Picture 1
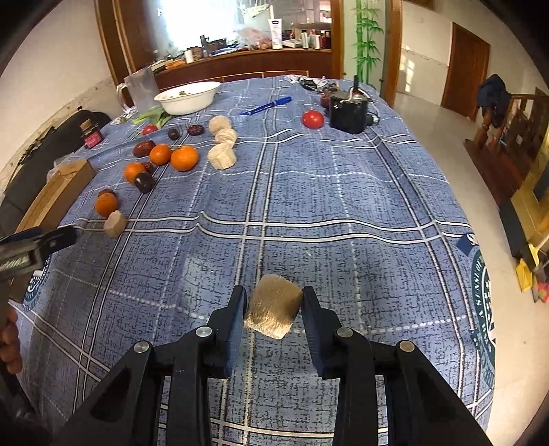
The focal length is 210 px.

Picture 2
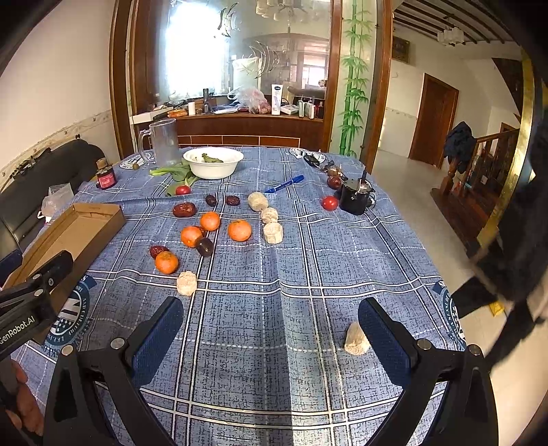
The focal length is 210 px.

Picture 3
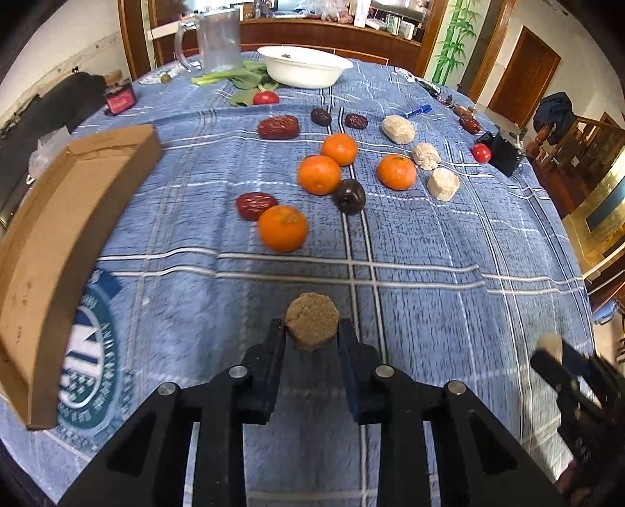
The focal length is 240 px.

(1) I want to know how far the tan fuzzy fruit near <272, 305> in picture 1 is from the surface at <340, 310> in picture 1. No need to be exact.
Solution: roughly 0.05 m
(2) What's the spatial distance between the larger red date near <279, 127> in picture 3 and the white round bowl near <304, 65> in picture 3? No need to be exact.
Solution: roughly 0.14 m
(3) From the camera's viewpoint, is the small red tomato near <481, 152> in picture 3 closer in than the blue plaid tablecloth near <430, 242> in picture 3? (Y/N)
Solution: N
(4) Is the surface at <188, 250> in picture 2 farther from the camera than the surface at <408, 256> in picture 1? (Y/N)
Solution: Y
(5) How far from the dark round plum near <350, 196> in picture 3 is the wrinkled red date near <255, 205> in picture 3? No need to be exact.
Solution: roughly 0.07 m
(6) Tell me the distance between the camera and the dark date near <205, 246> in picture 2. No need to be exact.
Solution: roughly 0.29 m
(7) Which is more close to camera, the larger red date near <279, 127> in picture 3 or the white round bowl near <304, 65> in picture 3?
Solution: the larger red date
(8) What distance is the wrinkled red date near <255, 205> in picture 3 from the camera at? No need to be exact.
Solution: roughly 0.16 m
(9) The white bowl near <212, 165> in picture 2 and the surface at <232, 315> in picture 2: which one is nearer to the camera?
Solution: the surface at <232, 315> in picture 2
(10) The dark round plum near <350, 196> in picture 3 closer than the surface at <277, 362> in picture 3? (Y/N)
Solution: N
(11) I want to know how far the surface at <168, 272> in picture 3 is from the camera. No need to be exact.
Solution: roughly 0.15 m
